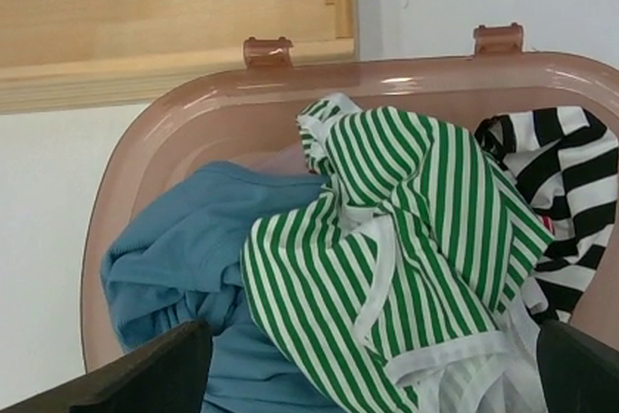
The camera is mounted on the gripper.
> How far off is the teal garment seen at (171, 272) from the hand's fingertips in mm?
Around 264 mm.
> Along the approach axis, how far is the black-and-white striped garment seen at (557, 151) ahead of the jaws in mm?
Around 258 mm.
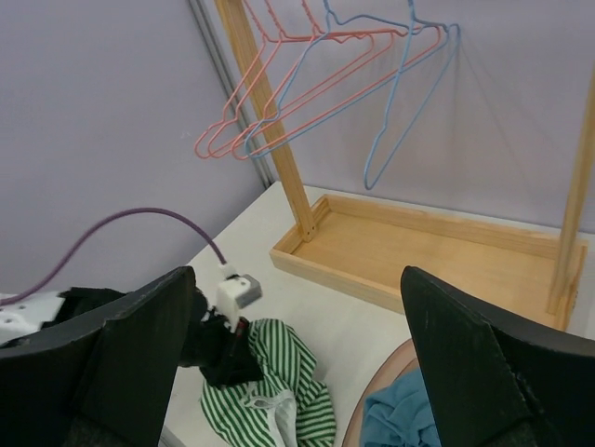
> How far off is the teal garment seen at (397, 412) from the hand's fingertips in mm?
Around 359 mm.
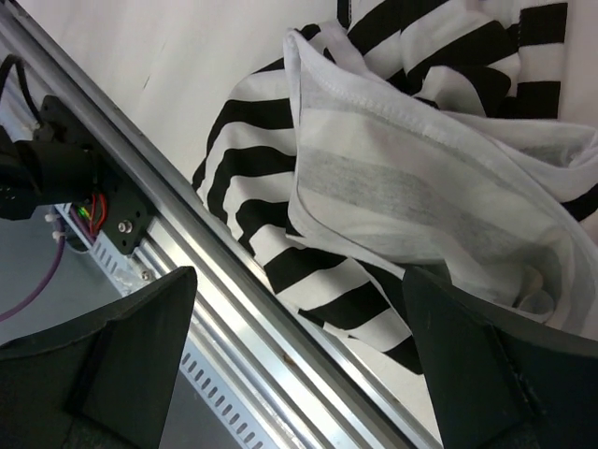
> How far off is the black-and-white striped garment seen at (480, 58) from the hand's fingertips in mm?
Around 145 mm.
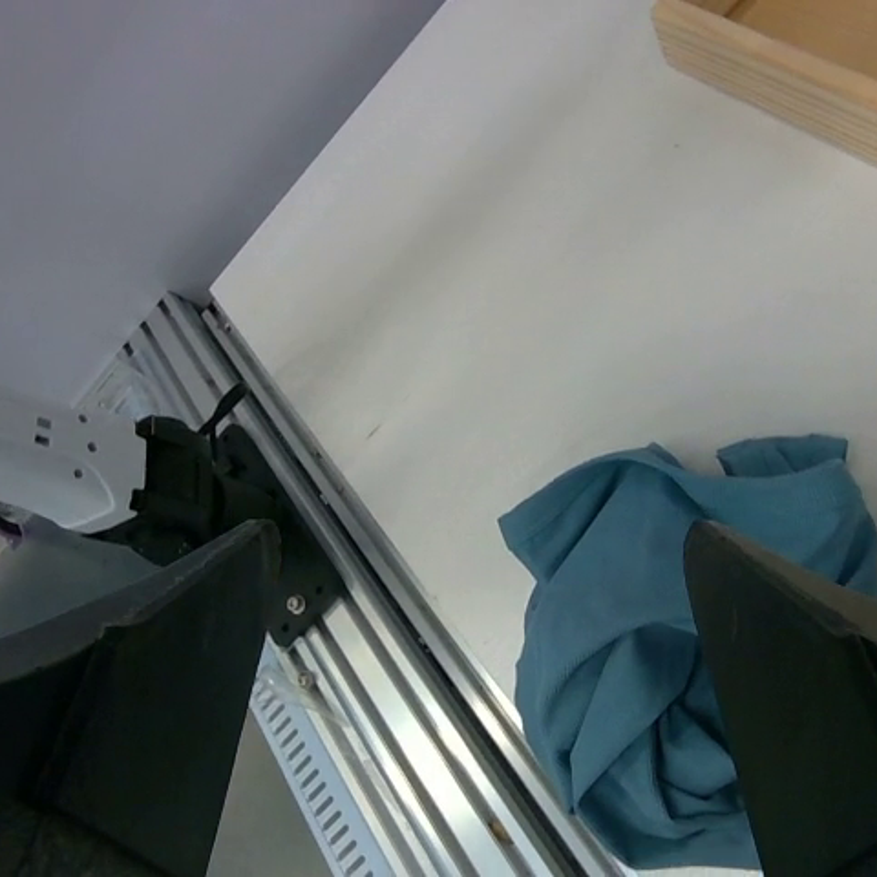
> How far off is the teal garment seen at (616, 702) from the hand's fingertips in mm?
Around 223 mm.
